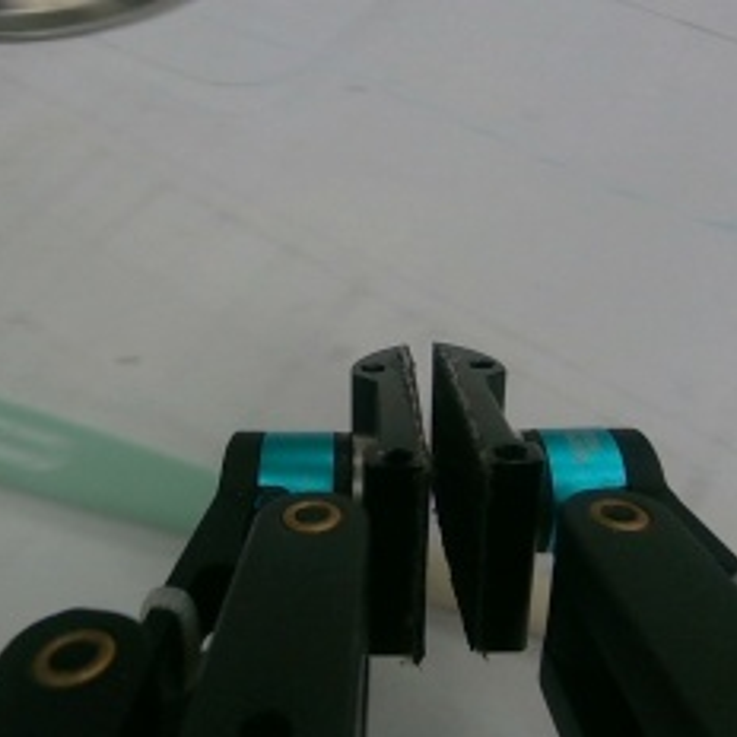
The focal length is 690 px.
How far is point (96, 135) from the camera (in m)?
0.175
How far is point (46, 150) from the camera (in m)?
0.173
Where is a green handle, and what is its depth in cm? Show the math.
Location: (42, 452)
Opposite edges: (26, 490), (50, 414)
Size in the image = sqrt((50 - 26)^2 + (490 - 414)^2) = 80 px
True size ≈ 1.5 cm
Depth = focal length * true size / size in the image = 690 * 1.5 / 80 = 12.9 cm
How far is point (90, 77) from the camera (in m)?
0.187
